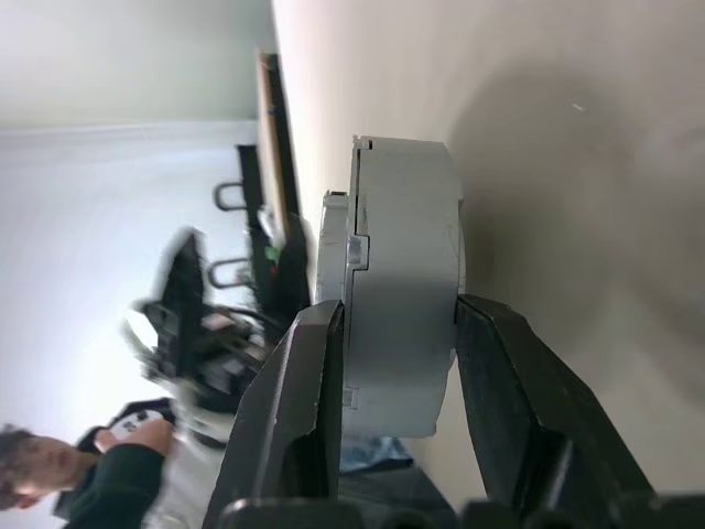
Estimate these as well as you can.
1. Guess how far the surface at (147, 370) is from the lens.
0.269 m.
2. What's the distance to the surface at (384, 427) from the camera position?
0.110 m.
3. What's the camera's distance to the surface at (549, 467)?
0.062 m.
